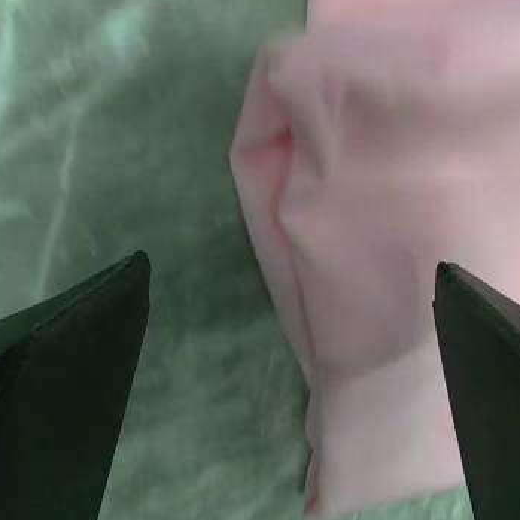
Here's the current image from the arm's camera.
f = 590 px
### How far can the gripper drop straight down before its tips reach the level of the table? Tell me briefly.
To bring its tips level with the table, the hand must descend 1.6 in.

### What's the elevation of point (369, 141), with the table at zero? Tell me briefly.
Relative to the table, the height of point (369, 141) is 1.2 in.

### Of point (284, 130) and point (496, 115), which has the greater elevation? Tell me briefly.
Of point (284, 130) and point (496, 115), point (496, 115) is higher.

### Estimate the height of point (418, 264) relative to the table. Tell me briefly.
Measured up from the table, point (418, 264) is at 1.3 in.

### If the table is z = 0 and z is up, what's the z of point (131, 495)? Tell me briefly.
Point (131, 495) is 0.0 in above the table.

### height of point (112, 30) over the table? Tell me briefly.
Relative to the table, the height of point (112, 30) is 0.0 in.

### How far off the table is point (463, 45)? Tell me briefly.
Measured up from the table, point (463, 45) is at 1.5 in.

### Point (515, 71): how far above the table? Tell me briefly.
Point (515, 71) is 1.7 in above the table.

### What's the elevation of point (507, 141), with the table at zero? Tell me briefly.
Point (507, 141) is 1.4 in above the table.

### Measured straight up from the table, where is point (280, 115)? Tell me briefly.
Measured up from the table, point (280, 115) is at 0.7 in.

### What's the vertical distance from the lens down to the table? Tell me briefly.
The lens's height over the table is 6.7 in.

